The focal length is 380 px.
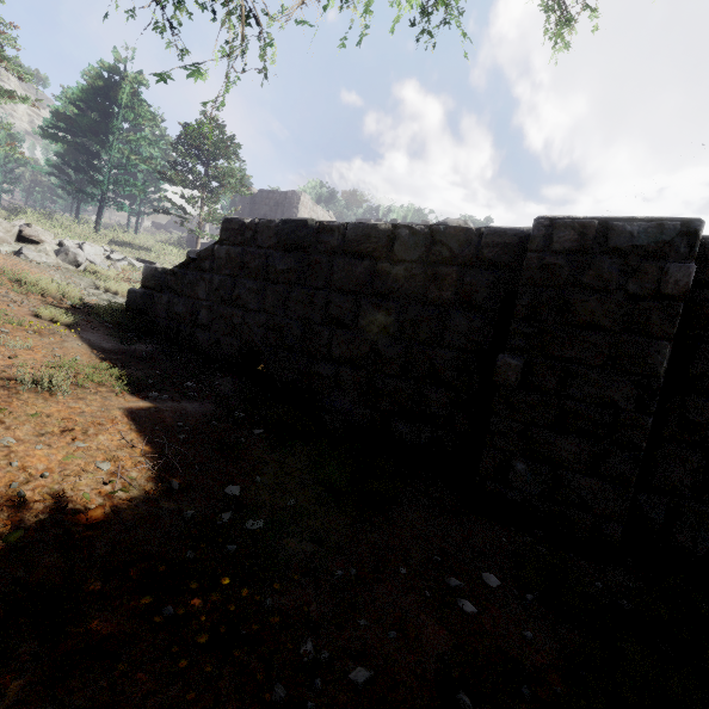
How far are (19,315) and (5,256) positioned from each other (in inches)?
191

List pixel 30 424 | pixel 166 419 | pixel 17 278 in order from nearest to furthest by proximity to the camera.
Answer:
pixel 30 424, pixel 166 419, pixel 17 278

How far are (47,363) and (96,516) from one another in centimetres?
268

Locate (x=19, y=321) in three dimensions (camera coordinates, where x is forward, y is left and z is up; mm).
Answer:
(4976, 4277, 421)

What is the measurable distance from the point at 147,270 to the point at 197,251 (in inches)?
47.8

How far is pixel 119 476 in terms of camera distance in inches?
115

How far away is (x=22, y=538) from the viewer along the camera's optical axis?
2.13 meters

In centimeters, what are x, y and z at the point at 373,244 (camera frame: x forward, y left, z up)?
(491, -24, 141)

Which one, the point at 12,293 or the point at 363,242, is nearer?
the point at 363,242

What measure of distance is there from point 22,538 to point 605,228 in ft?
15.8

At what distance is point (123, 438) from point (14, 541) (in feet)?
4.26

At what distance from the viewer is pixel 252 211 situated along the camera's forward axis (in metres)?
31.1

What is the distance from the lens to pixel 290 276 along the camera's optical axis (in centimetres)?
557

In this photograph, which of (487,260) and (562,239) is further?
(487,260)

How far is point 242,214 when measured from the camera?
31034 mm

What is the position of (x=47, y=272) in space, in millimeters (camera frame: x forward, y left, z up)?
(8315, 6551, 1747)

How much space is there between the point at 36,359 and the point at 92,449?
195 centimetres

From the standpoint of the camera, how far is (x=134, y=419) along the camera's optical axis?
3.72 m

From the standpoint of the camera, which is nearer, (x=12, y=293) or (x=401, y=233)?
(x=401, y=233)

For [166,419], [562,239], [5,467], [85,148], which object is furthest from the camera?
[85,148]

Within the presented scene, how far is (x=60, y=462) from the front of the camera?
2.78m

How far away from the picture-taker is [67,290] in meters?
7.14

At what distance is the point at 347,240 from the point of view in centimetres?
509
